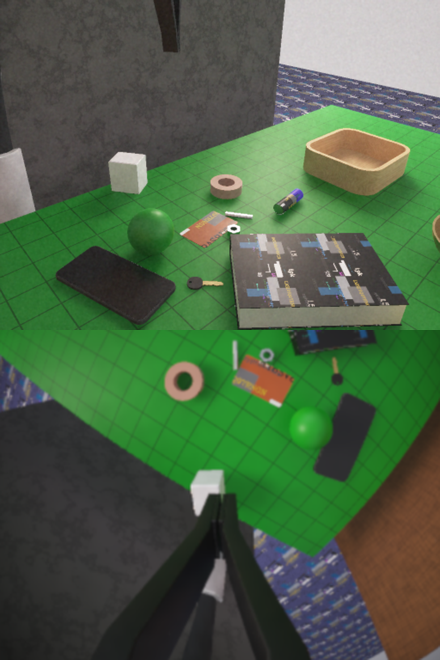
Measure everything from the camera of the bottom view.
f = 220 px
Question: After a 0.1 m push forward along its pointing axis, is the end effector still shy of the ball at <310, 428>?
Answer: Yes

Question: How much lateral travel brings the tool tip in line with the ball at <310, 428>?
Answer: 0.102 m to the right

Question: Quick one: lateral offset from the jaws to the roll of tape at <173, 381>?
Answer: 0.100 m to the left

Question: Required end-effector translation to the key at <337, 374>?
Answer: 0.163 m to the right, 0.073 m up and 0.268 m forward

